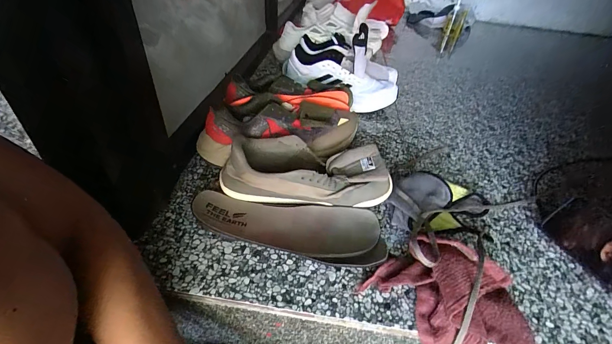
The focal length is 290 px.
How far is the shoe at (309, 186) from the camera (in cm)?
48.2
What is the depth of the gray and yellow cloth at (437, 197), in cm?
49.2
